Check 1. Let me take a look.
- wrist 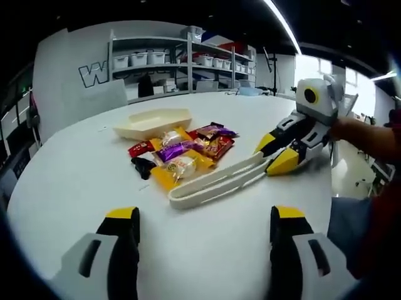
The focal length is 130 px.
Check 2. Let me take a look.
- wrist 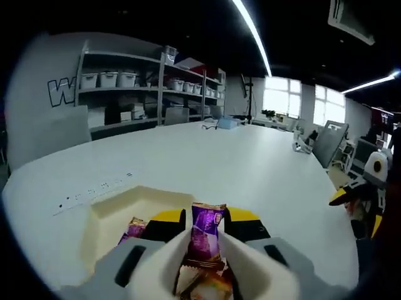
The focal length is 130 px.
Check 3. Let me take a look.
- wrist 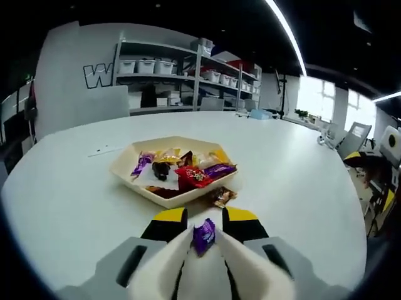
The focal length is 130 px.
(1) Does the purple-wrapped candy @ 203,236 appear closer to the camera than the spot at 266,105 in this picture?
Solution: yes
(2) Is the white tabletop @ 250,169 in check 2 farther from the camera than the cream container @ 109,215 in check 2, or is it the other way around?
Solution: the white tabletop
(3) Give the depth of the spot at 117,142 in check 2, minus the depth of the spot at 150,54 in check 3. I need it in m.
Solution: -1.223 m
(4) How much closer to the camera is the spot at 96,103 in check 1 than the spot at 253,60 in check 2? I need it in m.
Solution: 2.891 m
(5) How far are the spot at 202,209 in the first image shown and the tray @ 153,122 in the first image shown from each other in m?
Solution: around 0.312 m
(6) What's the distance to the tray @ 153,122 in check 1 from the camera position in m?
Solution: around 0.361 m
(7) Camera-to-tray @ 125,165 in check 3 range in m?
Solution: around 0.202 m
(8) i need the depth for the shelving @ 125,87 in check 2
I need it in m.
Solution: around 1.518 m
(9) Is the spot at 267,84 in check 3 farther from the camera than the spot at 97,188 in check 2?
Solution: yes
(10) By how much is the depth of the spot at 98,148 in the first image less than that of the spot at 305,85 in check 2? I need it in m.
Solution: 3.467 m
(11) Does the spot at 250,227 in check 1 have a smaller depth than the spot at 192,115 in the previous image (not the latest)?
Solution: yes
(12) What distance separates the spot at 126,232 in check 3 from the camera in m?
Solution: around 0.105 m
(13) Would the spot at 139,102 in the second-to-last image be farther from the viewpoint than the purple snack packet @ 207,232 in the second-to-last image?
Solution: yes
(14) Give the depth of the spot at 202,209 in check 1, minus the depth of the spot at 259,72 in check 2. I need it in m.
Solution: -4.395 m
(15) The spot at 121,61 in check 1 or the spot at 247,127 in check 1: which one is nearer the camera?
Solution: the spot at 247,127 in check 1
